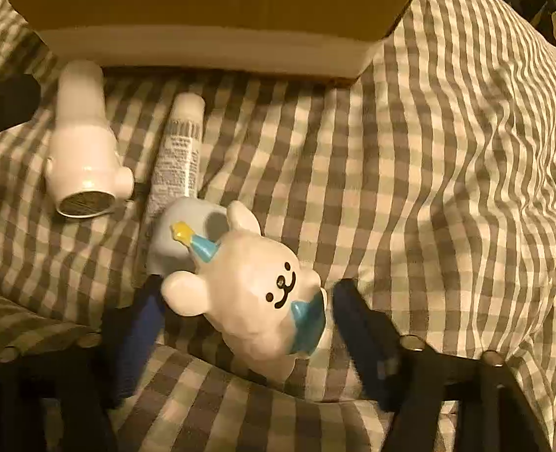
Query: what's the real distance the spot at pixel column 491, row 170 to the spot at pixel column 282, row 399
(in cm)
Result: They're about 18.8 centimetres apart.
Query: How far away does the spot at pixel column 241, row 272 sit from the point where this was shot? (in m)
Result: About 0.098 metres from the camera.
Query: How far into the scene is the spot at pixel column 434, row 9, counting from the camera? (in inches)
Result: Looks like 7.1 inches.
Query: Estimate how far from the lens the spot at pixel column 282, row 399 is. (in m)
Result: That's 0.107 metres.
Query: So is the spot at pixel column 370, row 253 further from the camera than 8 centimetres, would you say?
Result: yes
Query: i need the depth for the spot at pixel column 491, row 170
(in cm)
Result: I'd say 16.7 centimetres.
